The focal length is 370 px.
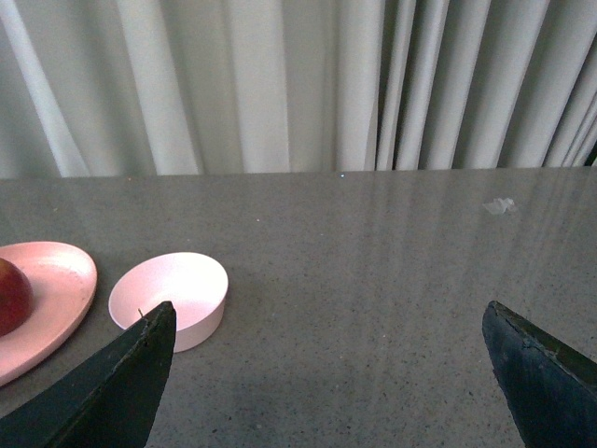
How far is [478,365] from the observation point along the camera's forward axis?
1.161 ft

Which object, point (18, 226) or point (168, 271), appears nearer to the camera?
point (168, 271)

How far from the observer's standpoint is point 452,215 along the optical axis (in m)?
0.59

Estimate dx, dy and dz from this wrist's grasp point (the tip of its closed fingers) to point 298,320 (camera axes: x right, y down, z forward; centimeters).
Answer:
(-0.9, 7.7, 30.2)

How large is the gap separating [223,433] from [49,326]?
0.23 metres

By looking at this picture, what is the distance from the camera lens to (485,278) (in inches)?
18.11

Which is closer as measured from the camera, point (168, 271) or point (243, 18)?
point (168, 271)

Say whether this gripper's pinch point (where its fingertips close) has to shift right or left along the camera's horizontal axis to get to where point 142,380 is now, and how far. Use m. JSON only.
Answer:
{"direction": "left", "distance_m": 0.043}

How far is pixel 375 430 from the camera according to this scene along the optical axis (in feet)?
0.99

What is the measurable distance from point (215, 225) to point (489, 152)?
1.714ft

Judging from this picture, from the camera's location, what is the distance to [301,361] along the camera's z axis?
35.9 centimetres

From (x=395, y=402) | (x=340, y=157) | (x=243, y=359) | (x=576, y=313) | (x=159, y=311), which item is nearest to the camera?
(x=159, y=311)

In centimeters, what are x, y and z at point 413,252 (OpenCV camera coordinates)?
(15.6, 3.3, 50.5)

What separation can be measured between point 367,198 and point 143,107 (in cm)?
42.2

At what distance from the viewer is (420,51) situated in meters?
0.58

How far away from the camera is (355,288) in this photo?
0.44 m

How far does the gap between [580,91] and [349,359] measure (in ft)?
2.06

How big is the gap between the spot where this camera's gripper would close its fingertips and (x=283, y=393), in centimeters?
26.3

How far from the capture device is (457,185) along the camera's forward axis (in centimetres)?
68.2

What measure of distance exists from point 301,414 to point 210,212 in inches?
14.54

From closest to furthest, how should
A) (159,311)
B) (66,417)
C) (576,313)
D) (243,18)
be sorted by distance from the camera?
1. (66,417)
2. (159,311)
3. (576,313)
4. (243,18)

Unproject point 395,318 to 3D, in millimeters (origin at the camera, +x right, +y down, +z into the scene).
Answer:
(106, 98, 404)

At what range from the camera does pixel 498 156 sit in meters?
0.70

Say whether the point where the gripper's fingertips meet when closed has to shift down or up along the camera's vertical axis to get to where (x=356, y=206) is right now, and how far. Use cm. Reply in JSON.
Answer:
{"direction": "up", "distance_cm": 5.8}

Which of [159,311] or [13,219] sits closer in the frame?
[159,311]

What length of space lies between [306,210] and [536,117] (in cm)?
45.5

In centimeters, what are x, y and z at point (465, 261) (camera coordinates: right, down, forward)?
(22.0, 4.4, 48.7)
